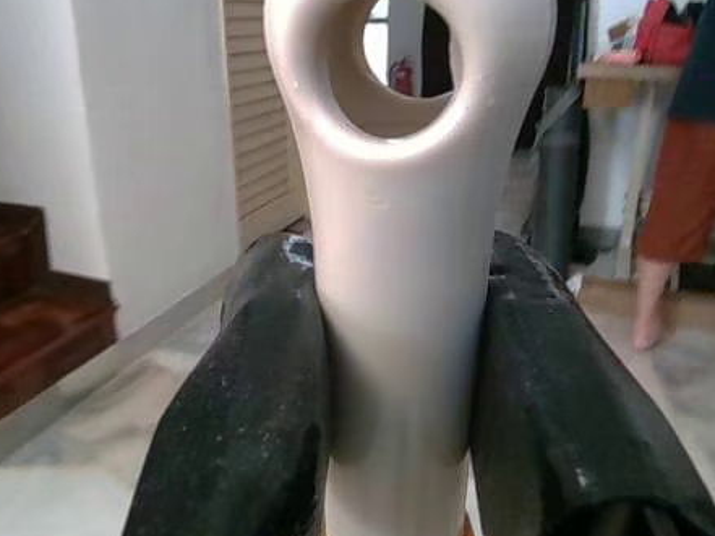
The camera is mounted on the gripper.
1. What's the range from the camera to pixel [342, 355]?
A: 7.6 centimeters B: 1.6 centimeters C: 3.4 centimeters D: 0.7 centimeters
A
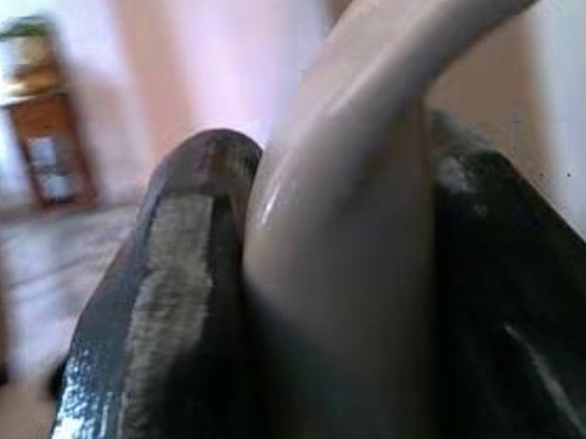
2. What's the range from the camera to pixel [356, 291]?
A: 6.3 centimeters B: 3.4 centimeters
A
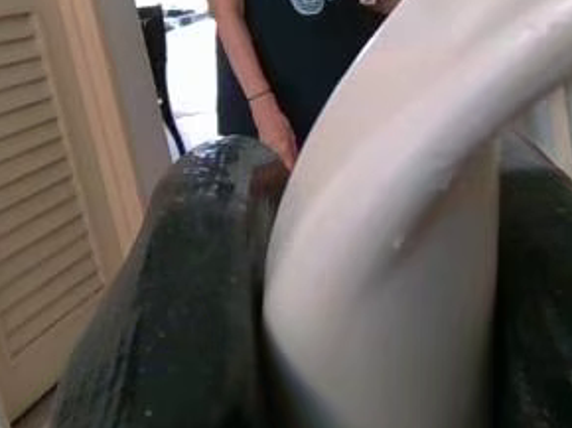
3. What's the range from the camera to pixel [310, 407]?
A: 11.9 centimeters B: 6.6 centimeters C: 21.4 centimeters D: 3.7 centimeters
B
